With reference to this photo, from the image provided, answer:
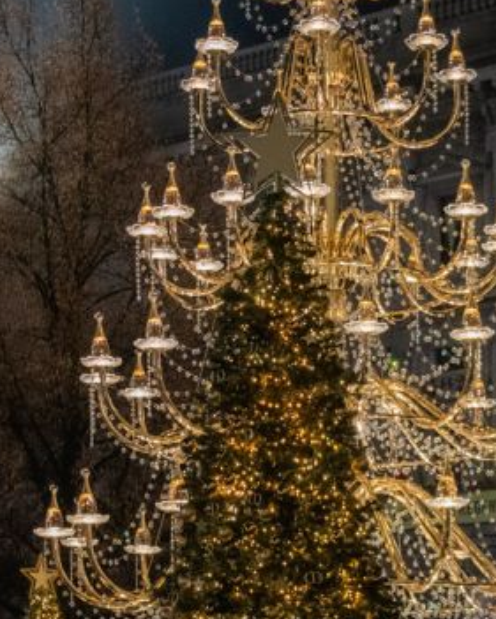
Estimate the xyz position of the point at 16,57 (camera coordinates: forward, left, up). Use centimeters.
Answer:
(3242, 338, 369)

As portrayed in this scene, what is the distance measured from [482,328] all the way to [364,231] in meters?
1.54

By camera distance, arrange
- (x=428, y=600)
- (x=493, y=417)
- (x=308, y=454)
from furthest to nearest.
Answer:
1. (x=493, y=417)
2. (x=428, y=600)
3. (x=308, y=454)

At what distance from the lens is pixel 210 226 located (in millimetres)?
32328

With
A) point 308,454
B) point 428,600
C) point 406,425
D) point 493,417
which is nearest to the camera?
point 308,454

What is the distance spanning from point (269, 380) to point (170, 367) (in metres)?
16.9

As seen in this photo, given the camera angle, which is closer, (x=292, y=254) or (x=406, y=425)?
(x=292, y=254)

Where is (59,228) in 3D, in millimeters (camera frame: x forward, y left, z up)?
(31816, 2723, 1167)

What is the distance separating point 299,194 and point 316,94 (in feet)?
5.32

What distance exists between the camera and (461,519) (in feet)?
152

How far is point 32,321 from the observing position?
31.7 metres

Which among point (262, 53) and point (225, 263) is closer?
point (225, 263)

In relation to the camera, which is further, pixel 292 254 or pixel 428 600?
pixel 428 600

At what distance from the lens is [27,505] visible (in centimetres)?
3326

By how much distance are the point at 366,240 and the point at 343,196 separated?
21430mm

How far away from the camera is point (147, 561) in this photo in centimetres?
2364

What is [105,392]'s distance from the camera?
70.2 ft

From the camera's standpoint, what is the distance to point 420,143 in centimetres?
2232

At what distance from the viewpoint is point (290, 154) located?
22.1 metres

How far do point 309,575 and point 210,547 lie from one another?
0.66 meters

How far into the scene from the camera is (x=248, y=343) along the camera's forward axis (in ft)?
47.8

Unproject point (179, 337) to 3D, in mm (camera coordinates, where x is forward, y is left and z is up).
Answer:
(32070, 1005, -414)

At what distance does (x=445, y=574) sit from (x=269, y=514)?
6299mm
